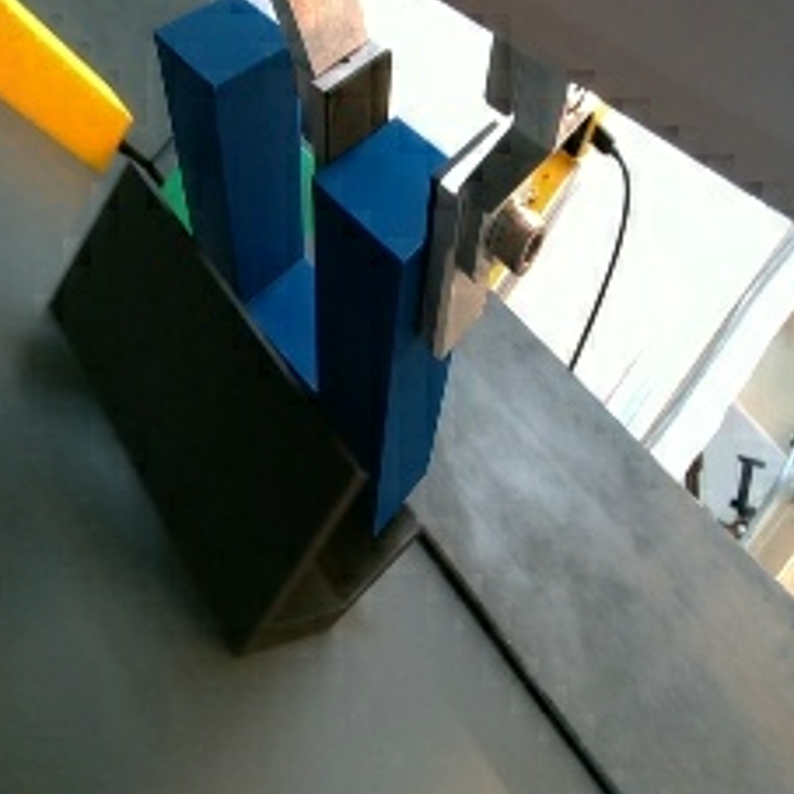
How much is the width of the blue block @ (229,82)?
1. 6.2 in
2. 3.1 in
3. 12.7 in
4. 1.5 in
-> 4.
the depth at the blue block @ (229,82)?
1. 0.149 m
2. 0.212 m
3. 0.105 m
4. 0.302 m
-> 1.
